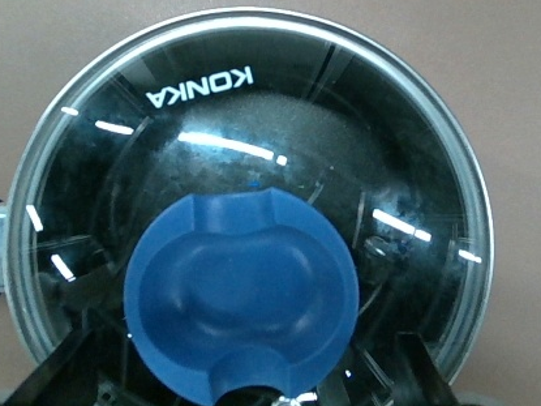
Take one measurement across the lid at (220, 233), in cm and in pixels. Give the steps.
Real size ≈ 17.3 cm
Edge pixels: (9, 233), (490, 233)
Apparent size = 490 - 9 = 481 px
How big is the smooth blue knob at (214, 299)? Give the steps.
Real size ≈ 6.3 cm
Edge pixels: (125, 307), (358, 287)
Apparent size = √((358 - 125)² + (307 - 287)²) = 234 px
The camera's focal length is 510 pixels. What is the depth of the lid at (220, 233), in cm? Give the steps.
Depth = focal length · real size / apparent size = 510 · 17.3 / 481 = 18.3 cm
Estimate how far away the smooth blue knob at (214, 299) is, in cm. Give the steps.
Depth = focal length · real size / apparent size = 510 · 6.3 / 234 = 13.7 cm
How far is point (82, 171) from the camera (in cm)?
18.1
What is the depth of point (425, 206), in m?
0.187
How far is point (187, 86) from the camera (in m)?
0.178
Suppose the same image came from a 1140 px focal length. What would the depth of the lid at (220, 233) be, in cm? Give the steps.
Depth = focal length · real size / apparent size = 1140 · 17.3 / 481 = 41.0 cm
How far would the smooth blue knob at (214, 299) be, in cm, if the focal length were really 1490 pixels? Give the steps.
Depth = focal length · real size / apparent size = 1490 · 6.3 / 234 = 40.1 cm
